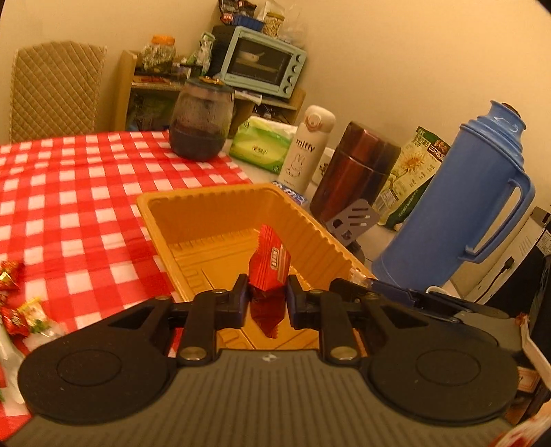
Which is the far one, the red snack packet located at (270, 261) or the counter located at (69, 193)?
The counter is the more distant one.
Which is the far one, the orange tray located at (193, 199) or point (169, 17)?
Point (169, 17) is the more distant one.
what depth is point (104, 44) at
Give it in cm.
81.2 centimeters from the camera.
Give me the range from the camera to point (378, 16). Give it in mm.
I'd say 828 millimeters.
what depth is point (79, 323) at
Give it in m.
Approximately 0.179 meters.
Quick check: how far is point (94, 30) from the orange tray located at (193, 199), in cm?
That's roughly 117.8 centimeters.
